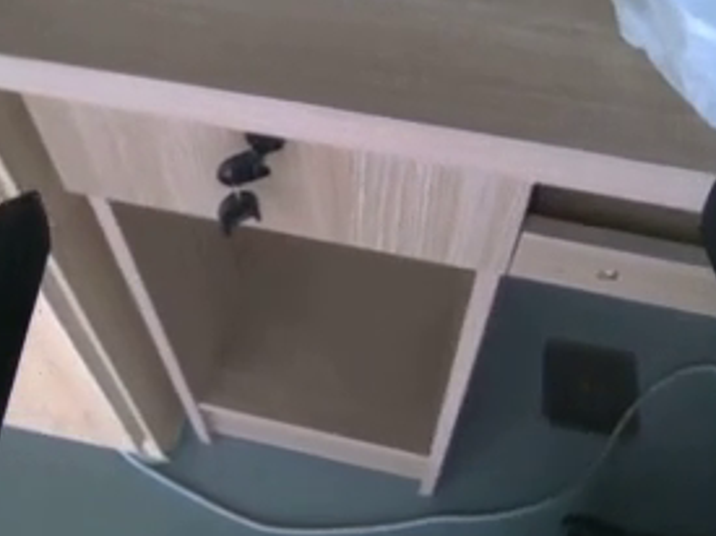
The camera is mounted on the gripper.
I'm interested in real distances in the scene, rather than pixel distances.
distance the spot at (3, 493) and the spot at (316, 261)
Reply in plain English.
Looks like 49.6 cm.

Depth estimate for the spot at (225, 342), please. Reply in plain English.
About 100.5 cm.

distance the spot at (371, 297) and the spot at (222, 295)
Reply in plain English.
They're about 19.0 cm apart.

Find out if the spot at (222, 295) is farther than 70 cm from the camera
yes

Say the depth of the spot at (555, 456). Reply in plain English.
107.1 cm from the camera.

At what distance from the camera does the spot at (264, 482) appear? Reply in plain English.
Somewhere near 104.9 cm.

